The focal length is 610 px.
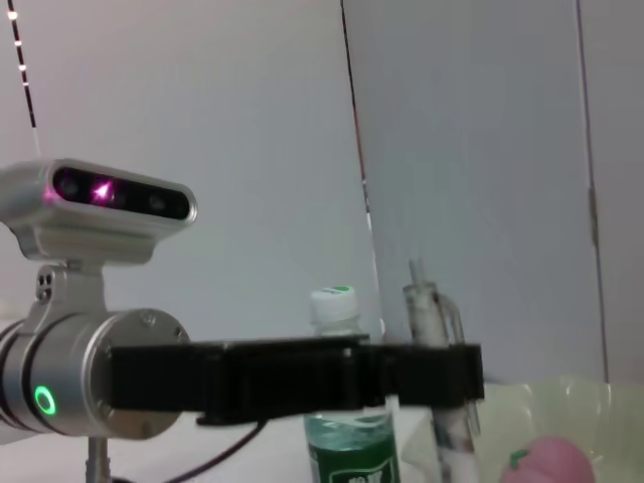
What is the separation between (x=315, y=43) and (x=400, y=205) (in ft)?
0.796

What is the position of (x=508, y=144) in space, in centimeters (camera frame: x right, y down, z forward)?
(16.7, -9.2, 57.1)

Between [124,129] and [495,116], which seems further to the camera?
[124,129]

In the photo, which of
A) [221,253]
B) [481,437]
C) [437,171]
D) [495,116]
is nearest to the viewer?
[481,437]

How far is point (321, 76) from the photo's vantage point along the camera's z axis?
811mm

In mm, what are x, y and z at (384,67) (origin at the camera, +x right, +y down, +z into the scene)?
(68, -214, 746)

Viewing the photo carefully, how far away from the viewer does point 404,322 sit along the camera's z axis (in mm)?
826

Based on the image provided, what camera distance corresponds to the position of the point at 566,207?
52.2 cm

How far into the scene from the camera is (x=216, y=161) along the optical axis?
0.768 meters

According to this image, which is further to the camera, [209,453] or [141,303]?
[141,303]

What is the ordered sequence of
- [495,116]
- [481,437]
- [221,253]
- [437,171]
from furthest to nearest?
[221,253] → [437,171] → [495,116] → [481,437]

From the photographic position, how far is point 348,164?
839 mm

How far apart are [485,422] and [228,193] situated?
1.431 feet

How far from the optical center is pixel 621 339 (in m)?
0.494

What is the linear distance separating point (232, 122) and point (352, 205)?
0.200m

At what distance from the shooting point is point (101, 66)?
70.6 centimetres

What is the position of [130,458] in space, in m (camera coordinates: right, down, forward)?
(-0.195, 0.212, 0.606)

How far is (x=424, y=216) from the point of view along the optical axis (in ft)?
2.386

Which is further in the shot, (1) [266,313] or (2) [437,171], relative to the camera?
(1) [266,313]

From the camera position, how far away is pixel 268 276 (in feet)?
2.662

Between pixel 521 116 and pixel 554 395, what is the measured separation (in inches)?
9.59

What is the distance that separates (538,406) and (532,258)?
0.140 meters

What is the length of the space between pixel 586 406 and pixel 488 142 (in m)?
0.257
